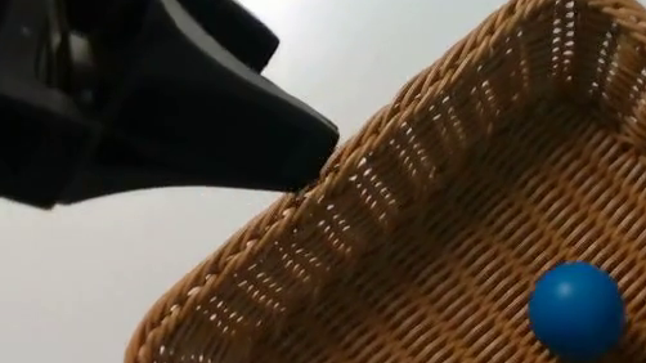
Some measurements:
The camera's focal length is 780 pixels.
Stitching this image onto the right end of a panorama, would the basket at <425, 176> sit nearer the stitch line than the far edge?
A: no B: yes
A
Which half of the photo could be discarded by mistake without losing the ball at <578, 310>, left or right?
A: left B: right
A
